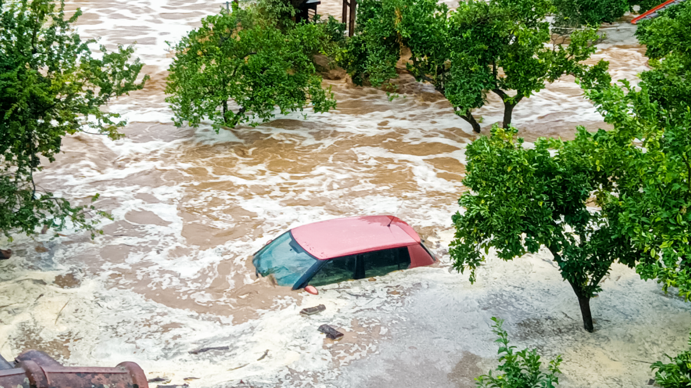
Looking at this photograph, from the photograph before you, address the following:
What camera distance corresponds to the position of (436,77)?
60.0 feet

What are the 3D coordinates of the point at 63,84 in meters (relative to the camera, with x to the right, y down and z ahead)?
(-4.70, -1.83, 10.23)

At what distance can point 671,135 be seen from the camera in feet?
21.4

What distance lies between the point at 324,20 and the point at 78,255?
17.0 m

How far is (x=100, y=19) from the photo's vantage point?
1201 inches

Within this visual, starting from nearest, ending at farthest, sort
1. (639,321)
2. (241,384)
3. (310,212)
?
(241,384) < (639,321) < (310,212)

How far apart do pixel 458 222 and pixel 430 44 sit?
10747 mm

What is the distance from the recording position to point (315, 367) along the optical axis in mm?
7836

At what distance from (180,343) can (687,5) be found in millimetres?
12711

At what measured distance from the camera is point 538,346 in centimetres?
855

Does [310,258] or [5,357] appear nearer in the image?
[5,357]

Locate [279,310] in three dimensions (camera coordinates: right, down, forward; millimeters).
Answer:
(-981, 1738, 9125)

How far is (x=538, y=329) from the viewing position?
9008 millimetres

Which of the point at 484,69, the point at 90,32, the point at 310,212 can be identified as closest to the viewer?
the point at 310,212

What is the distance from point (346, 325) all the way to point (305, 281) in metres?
0.97

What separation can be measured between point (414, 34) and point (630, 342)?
11.3 m

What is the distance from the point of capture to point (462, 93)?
56.2ft

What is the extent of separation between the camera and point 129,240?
40.1 ft

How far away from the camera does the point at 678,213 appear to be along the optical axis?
5973 millimetres

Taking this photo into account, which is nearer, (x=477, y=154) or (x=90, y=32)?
(x=477, y=154)

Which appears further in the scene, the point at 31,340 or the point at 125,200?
the point at 125,200

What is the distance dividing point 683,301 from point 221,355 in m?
7.25

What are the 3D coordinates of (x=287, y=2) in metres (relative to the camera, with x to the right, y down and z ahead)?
(-2.34, -7.77, 24.84)
